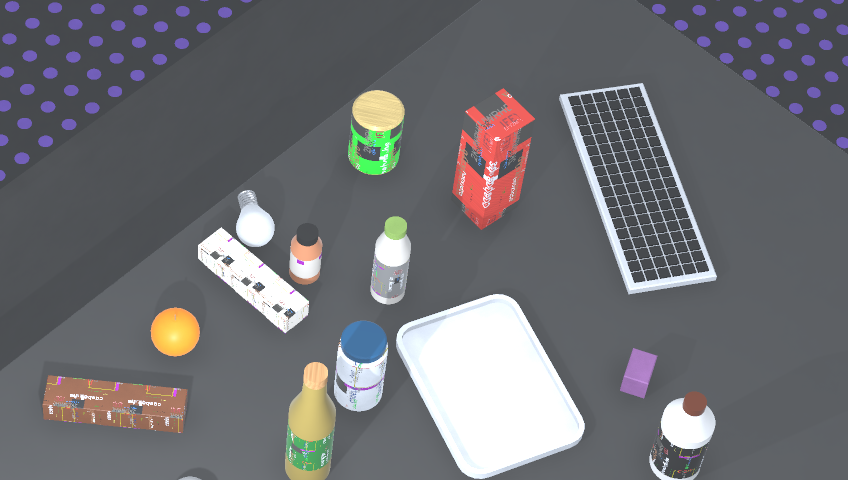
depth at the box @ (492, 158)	322 centimetres
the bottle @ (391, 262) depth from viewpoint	318 centimetres
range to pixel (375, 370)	308 centimetres
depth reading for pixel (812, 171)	347 centimetres
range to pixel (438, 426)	315 centimetres
